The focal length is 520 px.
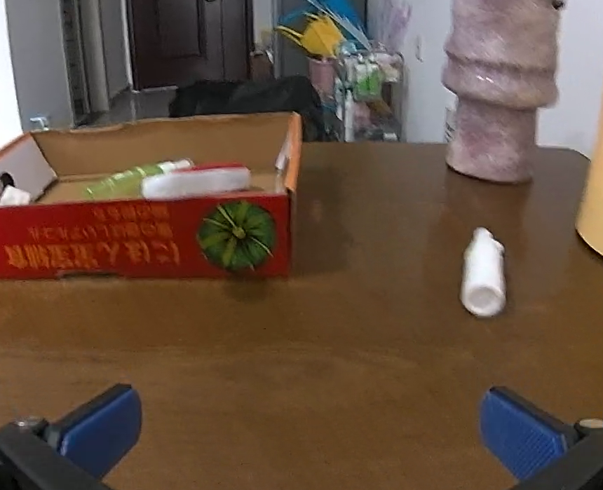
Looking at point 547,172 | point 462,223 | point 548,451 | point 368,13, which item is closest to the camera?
point 548,451

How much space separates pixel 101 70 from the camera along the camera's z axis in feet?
12.398

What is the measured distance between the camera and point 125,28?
437.9 centimetres

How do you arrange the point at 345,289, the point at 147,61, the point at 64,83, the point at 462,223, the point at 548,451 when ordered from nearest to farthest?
the point at 548,451
the point at 345,289
the point at 462,223
the point at 64,83
the point at 147,61

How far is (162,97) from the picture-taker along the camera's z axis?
4.360 m

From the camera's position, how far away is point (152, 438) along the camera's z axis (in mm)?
261

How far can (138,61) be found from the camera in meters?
4.545

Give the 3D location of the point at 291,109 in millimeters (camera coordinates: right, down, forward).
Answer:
(-33, -433, 1635)

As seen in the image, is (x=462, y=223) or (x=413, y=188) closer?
(x=462, y=223)

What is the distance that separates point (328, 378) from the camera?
30.3 cm

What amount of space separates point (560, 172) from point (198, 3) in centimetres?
447.8

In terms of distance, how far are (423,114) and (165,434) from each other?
5.777 feet

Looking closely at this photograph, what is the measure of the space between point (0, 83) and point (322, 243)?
280.0cm

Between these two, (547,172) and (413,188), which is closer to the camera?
(413,188)

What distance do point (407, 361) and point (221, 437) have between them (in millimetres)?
124

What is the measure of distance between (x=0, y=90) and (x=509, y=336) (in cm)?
297.9

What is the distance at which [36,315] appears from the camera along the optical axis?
14.18 inches

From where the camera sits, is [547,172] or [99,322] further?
[547,172]

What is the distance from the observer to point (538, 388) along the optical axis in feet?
0.937

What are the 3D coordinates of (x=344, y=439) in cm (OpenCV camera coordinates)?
(2.2, 10.2, 26.1)

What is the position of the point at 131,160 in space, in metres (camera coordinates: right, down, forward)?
(-0.200, -0.100, 0.588)

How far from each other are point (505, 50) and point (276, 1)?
2704 millimetres

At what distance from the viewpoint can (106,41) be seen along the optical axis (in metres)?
3.902
